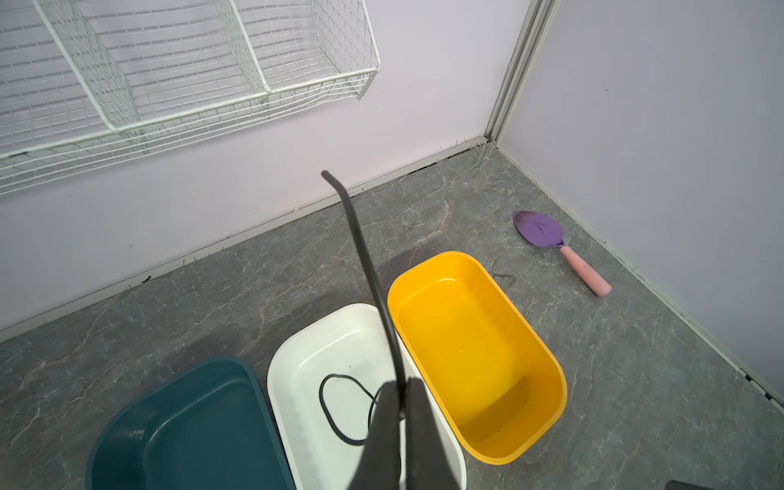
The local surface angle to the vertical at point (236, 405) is 88 deg.
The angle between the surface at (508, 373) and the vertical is 88 deg.
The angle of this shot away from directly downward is 34 deg.
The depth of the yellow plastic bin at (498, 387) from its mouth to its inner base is 6 centimeters.
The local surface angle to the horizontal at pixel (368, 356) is 4 deg.
